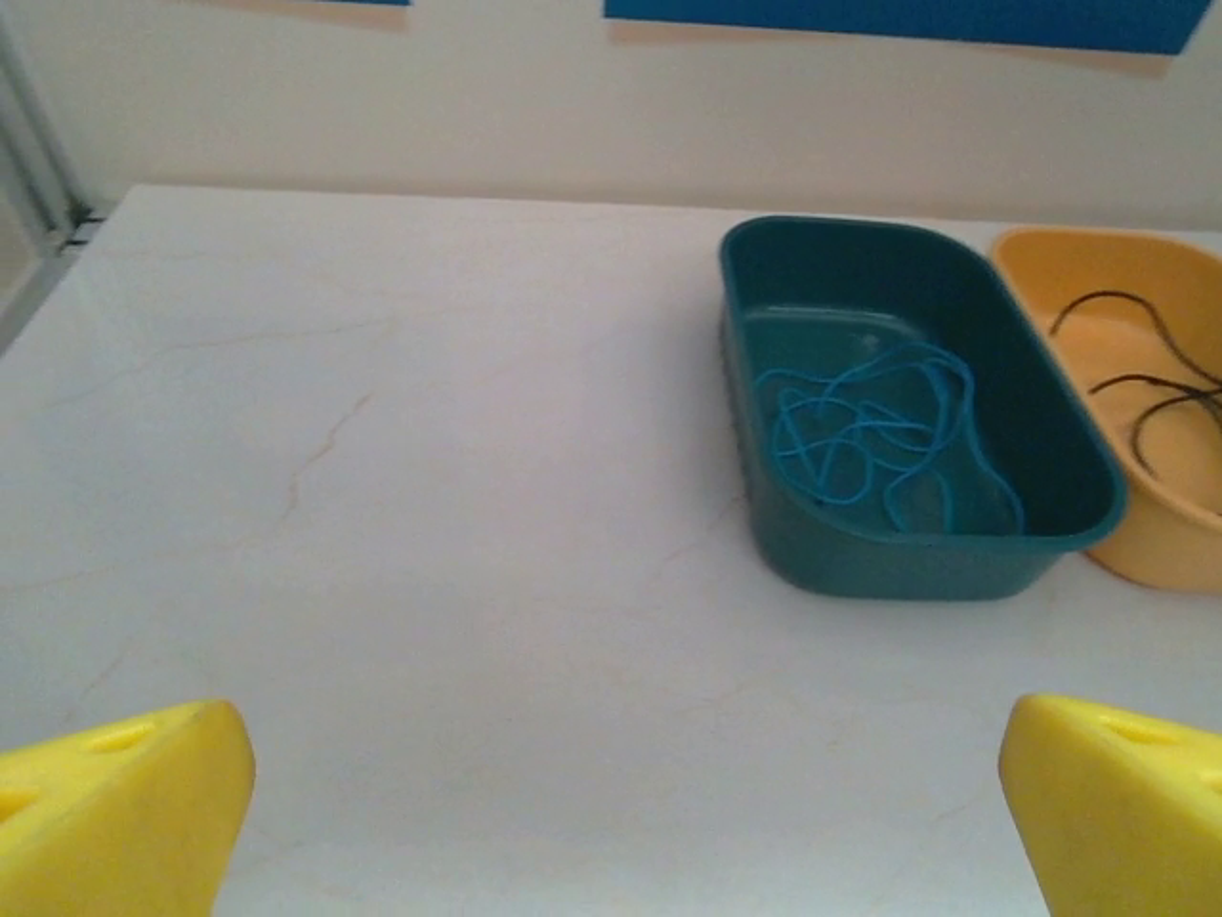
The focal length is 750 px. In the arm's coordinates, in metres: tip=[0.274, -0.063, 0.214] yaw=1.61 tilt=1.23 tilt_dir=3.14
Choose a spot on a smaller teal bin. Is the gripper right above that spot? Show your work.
Smaller teal bin: at (829, 297)
Where the gripper would land: below the image
Error right in the image ≈ 0.155 m
Error up in the image ≈ 0.374 m
Image right, in the arm's axes = (cos(yaw), sin(yaw)) = (cos(1.61), sin(1.61)) = (-0.039, 0.999)
Image up, in the arm's axes = (-sin(yaw), cos(yaw)) = (-0.999, -0.039)
Move = error right × image right + error up × image up = 0.155 × (-0.039, 0.999) + 0.374 × (-0.999, -0.039) = (-0.380, 0.140) m
Goal = tip + move = (0.274, -0.063) + (-0.380, 0.140) = (-0.106, 0.077) m
Length of the move = √((-0.380)² + 0.140²) = 0.405 m
Lined up (within 0.02 m)? 0.405 ≥ 0.02, so no
